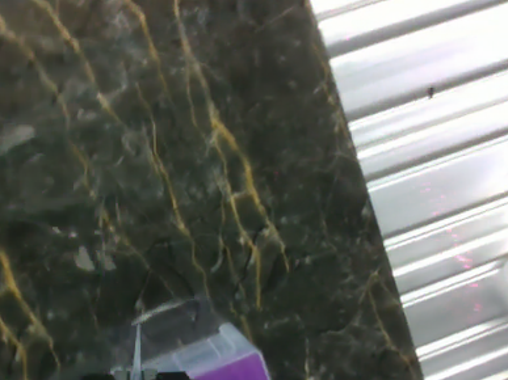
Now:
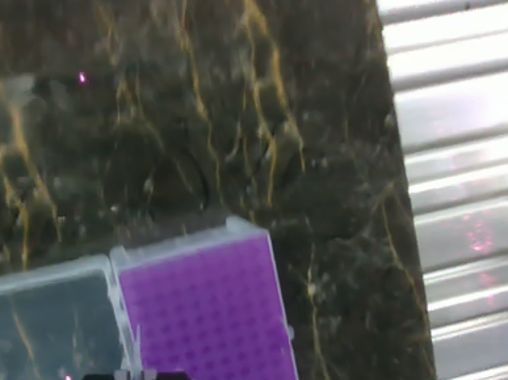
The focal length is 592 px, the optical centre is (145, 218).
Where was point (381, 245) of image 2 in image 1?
[372, 331]
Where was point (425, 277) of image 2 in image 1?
[420, 354]
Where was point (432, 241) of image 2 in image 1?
[422, 319]
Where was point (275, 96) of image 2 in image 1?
[252, 205]
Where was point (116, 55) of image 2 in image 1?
[94, 189]
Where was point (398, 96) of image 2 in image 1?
[371, 186]
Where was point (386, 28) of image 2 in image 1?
[352, 123]
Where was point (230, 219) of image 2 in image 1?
[223, 327]
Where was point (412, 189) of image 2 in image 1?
[396, 272]
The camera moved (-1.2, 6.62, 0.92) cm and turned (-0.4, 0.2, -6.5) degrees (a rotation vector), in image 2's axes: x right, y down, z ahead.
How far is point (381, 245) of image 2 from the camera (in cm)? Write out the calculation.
Same point in image 1: (372, 331)
Lens distortion: small
With the camera's turn undone = (372, 331) rotated by (0.4, -0.2, 6.5) degrees = (355, 351)
Shift in y = 351 - 245 = 106 px
Pixels from centre = 351 - 218 = 133 px
Depth = (focal length * move down - pixels from centre * move ahead) / shift = (592 * 6.62 - 133 * 0.92) / 106 = (3919.04 - 122.36) / 106 = 3796.68 / 106 = 35.8 cm
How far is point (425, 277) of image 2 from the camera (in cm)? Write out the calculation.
Same point in image 1: (420, 354)
Lens distortion: small
With the camera's turn undone = (420, 354) rotated by (0.4, -0.2, 6.5) degrees = (400, 379)
Shift in y = 379 - 277 = 102 px
Pixels from centre = 379 - 218 = 161 px
Depth = (focal length * move down - pixels from centre * move ahead) / shift = (592 * 6.62 - 161 * 0.92) / 102 = (3919.04 - 148.12) / 102 = 3770.92 / 102 = 37.0 cm
